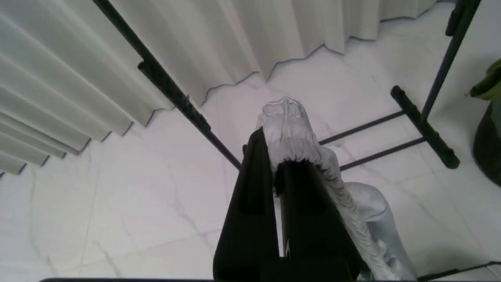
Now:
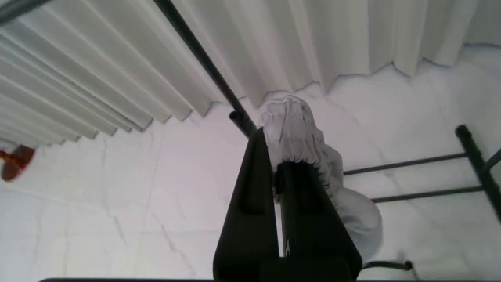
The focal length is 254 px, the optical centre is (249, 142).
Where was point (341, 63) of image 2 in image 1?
[276, 50]
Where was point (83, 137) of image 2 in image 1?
[7, 173]
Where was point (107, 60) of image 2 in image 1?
[19, 68]
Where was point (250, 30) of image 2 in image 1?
[177, 20]
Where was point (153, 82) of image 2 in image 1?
[81, 92]
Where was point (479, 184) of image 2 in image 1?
[421, 136]
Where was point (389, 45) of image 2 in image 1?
[316, 26]
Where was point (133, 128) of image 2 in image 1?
[68, 153]
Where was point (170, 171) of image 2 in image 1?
[112, 191]
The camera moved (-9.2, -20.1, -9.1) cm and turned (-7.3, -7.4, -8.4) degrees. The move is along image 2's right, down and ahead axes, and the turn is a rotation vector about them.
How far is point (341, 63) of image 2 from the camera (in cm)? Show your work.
Same point in image 1: (276, 50)
Lens distortion: small
Corrected for the turn = (276, 50) rotated by (7.3, 7.4, 8.4) degrees = (329, 16)
Disparity in y = 16 - 63 = -47 px
Pixels from centre = 16 - 142 = -126 px
Depth = (focal length * move down - pixels from centre * move ahead) / disparity = (254 * (-20.1) - (-126) * (-9.1)) / (-47) = (-5105.4 - 1146.6) / (-47) = -6252 / (-47) = 133.0 cm
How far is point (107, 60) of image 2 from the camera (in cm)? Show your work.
Same point in image 1: (19, 68)
Lens distortion: small
Corrected for the turn = (19, 68) rotated by (7.3, 7.4, 8.4) degrees = (77, 11)
Disparity in y = 11 - 60 = -49 px
Pixels from centre = 11 - 142 = -131 px
Depth = (focal length * move down - pixels from centre * move ahead) / disparity = (254 * (-20.1) - (-131) * (-9.1)) / (-49) = (-5105.4 - 1192.1) / (-49) = -6297.5 / (-49) = 128.5 cm
